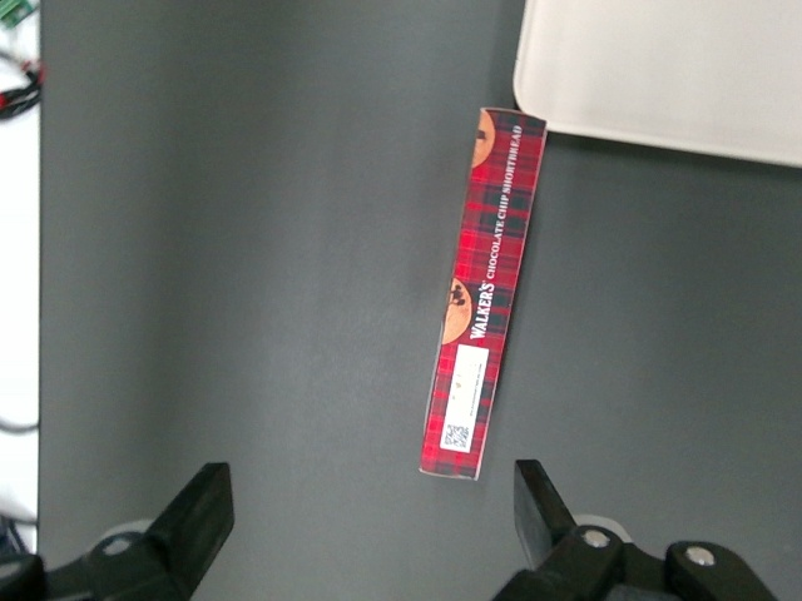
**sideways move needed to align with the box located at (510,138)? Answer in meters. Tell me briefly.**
It's 0.077 metres right.

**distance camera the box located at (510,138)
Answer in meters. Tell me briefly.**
Approximately 0.292 metres.

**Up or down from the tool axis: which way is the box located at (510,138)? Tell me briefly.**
Move the gripper up.

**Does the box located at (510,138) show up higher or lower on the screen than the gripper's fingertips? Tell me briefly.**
The box located at (510,138) is higher in the shot.

